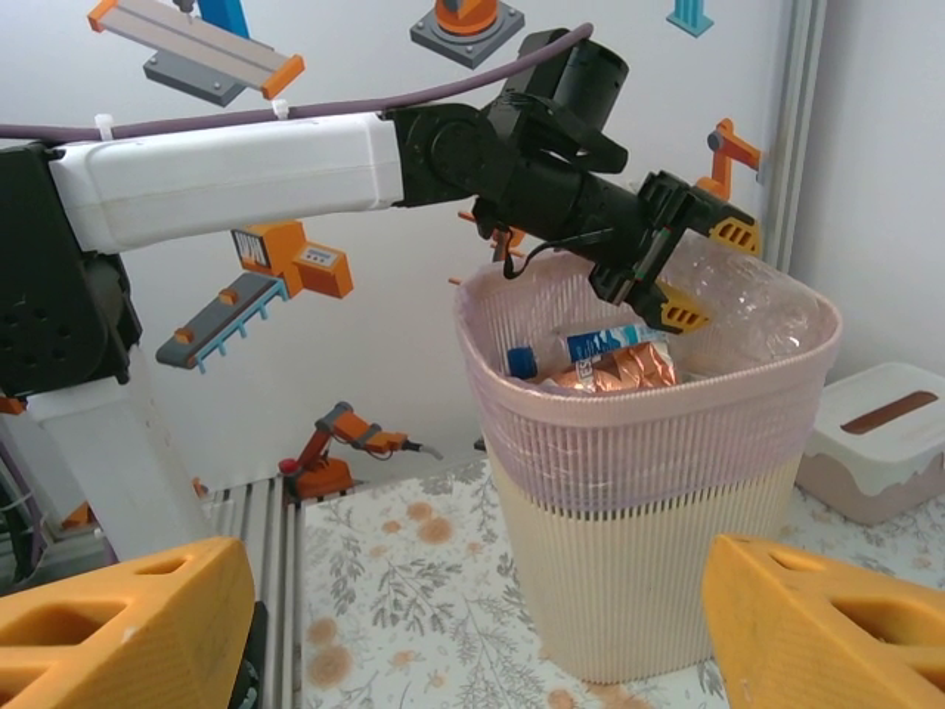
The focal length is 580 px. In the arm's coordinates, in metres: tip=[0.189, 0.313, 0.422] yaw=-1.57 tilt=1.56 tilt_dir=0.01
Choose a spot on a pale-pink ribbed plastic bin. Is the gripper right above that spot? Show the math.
Pale-pink ribbed plastic bin: at (650, 443)
Where the gripper would land: below the image
Gap right in the image: about 0.088 m
Gap up in the image: about 0.212 m
Image right, in the arm's axes = (cos(yaw), sin(yaw)) = (cos(-1.57), sin(-1.57)) = (0.001, -1.000)
Image up, in the arm's axes = (-sin(yaw), cos(yaw)) = (1.000, 0.001)
Move = gap right * image right + gap up * image up = 0.088 * (0.001, -1.000) + 0.212 * (1.000, 0.001) = (0.212, -0.088) m
Goal = tip + move = (0.189, 0.313) + (0.212, -0.088) = (0.401, 0.225) m
Length of the move = sqrt(0.212^2 + (-0.088)^2) = 0.230 m
Lined up (within 0.02 m)? 0.230 >= 0.02, so no
